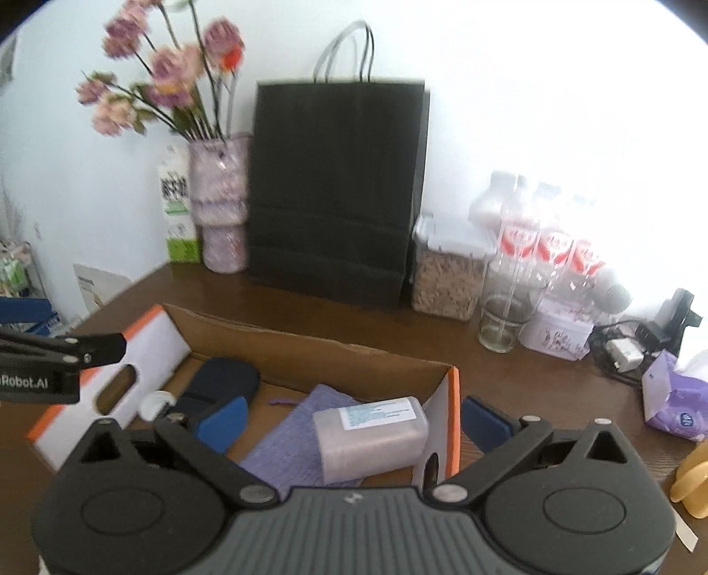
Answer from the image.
<question>From the camera, how far is the point at (x=341, y=39)?
(A) 0.677 metres
(B) 0.380 metres
(C) 0.120 metres
(D) 0.214 metres</question>
<answer>(B)</answer>
<question>Estimate how far from the lens the point at (x=304, y=305) is.
(A) 0.732 metres
(B) 0.497 metres
(C) 0.229 metres
(D) 0.337 metres</question>
<answer>(B)</answer>
<question>I'm checking: the point at (x=218, y=179) further than 0.2 metres from the camera?
(A) No
(B) Yes</question>
<answer>(B)</answer>
<question>What depth would a depth sensor at the camera report for the point at (x=446, y=87)?
(A) 0.244 metres
(B) 0.092 metres
(C) 0.149 metres
(D) 0.397 metres</question>
<answer>(D)</answer>
<question>In terms of depth, which comes first from the camera: the point at (x=342, y=201) or the point at (x=147, y=416)?
(A) the point at (x=342, y=201)
(B) the point at (x=147, y=416)</question>
<answer>(B)</answer>
